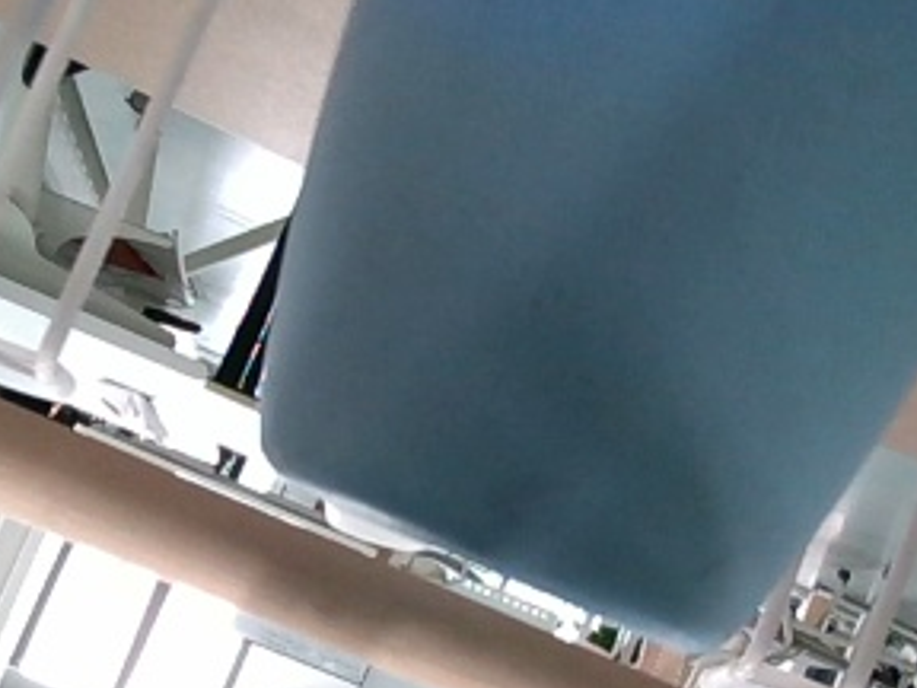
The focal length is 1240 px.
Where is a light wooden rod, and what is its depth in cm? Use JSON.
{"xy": [300, 587], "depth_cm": 15.9}
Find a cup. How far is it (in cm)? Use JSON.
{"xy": [727, 125], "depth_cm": 10.4}
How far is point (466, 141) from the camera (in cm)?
10.8
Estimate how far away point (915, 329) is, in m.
0.112
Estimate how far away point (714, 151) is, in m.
0.105
